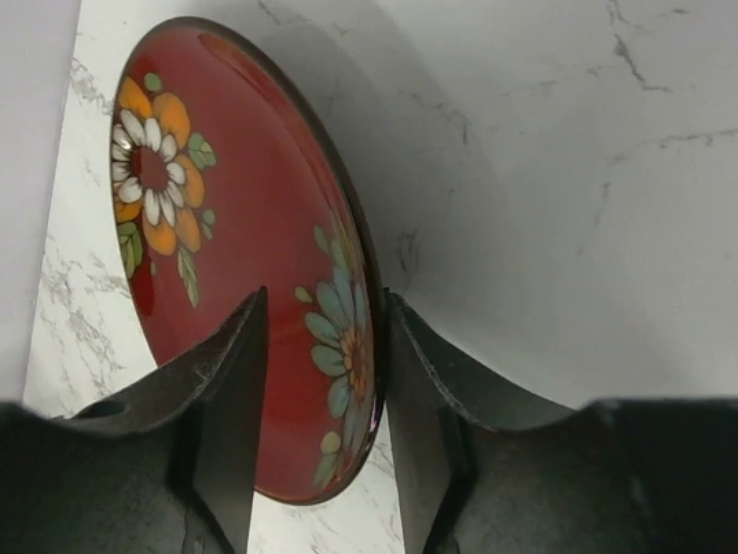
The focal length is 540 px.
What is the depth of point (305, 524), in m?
0.22
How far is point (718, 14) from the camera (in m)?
0.09
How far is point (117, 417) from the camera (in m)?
0.07
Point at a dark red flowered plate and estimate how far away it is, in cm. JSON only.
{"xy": [234, 197], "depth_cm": 18.0}
